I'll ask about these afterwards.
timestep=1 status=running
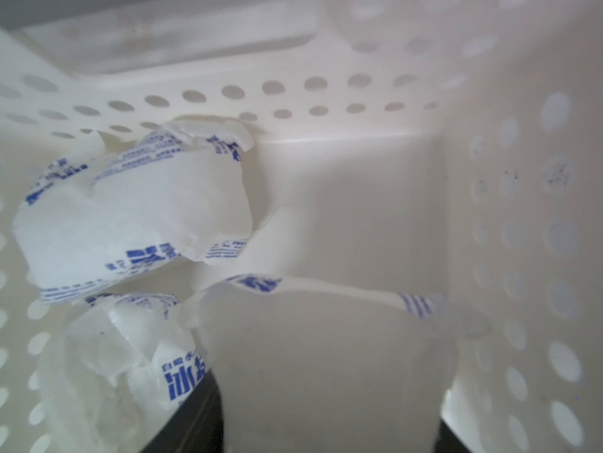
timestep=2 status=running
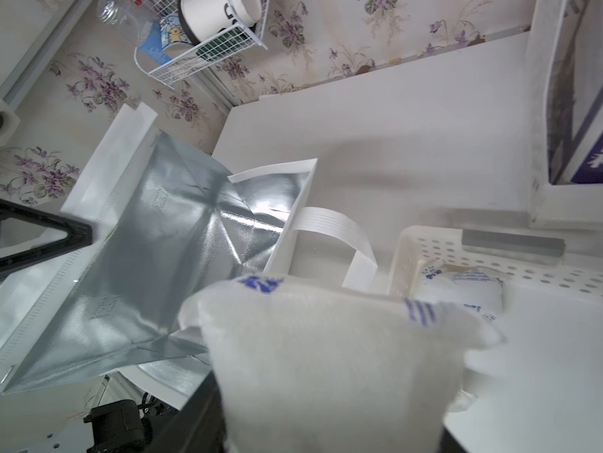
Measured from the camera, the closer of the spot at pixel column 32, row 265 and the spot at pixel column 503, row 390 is the spot at pixel column 32, row 265.
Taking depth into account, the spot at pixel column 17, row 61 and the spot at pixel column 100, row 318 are 55.6 cm apart.
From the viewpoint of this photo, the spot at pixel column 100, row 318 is 26.1 cm away.
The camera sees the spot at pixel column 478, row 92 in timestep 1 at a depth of 9.0 cm.
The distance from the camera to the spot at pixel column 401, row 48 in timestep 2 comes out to 54.0 cm.
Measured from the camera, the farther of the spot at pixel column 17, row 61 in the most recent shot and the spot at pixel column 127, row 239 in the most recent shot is the spot at pixel column 17, row 61 in the most recent shot.
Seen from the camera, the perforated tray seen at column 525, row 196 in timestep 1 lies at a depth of 7.6 cm.
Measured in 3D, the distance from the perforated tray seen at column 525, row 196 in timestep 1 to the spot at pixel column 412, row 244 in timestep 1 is 4.9 cm.
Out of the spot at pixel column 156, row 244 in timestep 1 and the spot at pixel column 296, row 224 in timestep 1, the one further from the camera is the spot at pixel column 296, row 224 in timestep 1.
